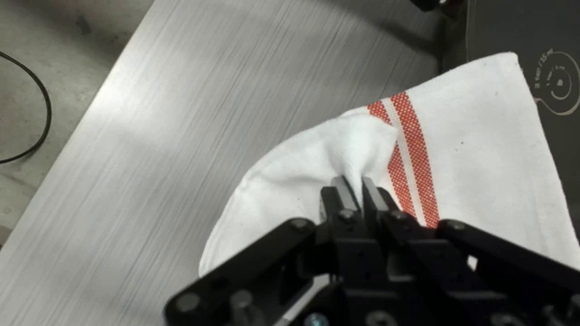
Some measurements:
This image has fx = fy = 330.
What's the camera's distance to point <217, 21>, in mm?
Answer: 218 millimeters
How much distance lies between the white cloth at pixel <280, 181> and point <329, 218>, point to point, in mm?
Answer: 42 millimeters
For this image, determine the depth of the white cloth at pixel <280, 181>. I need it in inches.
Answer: 6.7 inches
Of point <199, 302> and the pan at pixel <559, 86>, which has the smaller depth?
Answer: point <199, 302>
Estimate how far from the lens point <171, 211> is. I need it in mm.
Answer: 209 millimeters
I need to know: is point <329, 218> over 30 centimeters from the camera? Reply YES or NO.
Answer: NO
